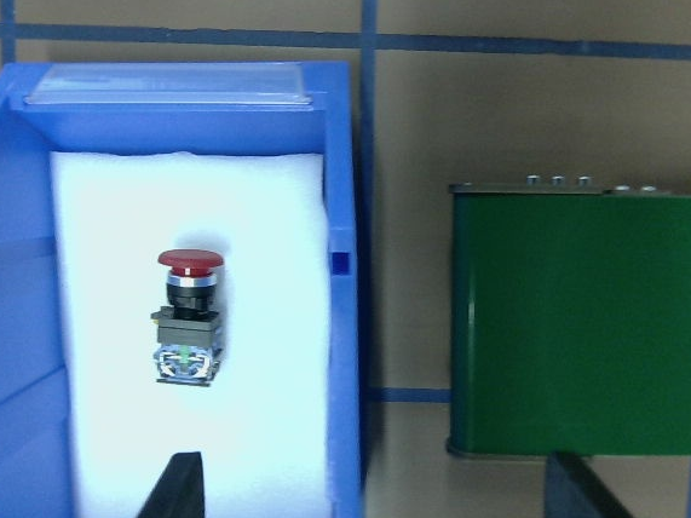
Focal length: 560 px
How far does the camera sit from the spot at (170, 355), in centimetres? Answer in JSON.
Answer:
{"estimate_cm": 32.9}
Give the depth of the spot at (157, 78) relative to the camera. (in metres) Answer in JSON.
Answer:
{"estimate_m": 0.319}
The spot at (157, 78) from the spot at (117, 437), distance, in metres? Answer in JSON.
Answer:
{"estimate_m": 0.229}
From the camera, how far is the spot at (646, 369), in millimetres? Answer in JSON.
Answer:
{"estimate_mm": 323}
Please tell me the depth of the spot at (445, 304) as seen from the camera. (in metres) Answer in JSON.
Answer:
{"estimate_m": 0.386}
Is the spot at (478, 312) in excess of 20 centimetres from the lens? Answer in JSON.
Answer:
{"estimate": true}
